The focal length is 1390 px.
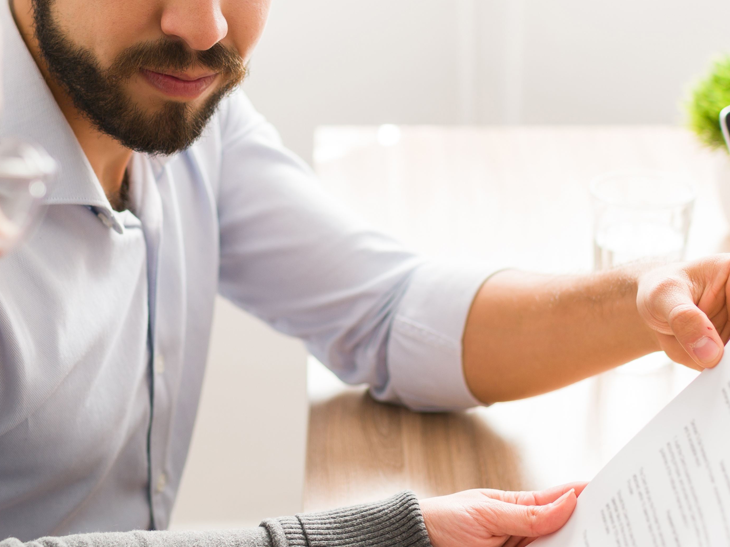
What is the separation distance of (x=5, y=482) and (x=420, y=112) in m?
1.25

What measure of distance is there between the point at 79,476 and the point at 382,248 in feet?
1.07

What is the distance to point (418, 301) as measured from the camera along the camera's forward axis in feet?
3.73

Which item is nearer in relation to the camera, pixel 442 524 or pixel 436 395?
pixel 442 524

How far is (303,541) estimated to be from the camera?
2.86ft

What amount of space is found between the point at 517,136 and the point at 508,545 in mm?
897

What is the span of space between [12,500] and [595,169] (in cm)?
81

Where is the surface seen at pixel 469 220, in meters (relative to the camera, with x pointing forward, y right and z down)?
(1.45, 0.11, -0.05)

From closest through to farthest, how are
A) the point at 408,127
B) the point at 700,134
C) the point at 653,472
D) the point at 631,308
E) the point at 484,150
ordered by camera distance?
the point at 653,472 → the point at 631,308 → the point at 700,134 → the point at 484,150 → the point at 408,127

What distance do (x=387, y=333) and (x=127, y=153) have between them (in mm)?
265

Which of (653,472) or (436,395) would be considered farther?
(436,395)

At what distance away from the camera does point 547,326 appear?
3.55 ft

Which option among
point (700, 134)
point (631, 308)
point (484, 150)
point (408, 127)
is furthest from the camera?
point (408, 127)

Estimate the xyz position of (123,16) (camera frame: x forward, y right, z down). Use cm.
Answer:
(108, -19, -20)

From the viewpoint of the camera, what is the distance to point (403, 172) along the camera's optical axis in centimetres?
158

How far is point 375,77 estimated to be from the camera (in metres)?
2.15

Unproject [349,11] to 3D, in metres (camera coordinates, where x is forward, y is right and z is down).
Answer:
(2.10, -0.02, -0.40)

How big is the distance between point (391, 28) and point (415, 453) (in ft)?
3.87

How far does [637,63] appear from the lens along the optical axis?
83.9 inches

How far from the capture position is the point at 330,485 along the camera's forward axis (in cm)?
100

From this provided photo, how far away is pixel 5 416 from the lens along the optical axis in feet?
3.36

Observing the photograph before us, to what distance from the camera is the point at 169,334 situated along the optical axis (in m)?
1.19

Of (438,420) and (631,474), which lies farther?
(438,420)
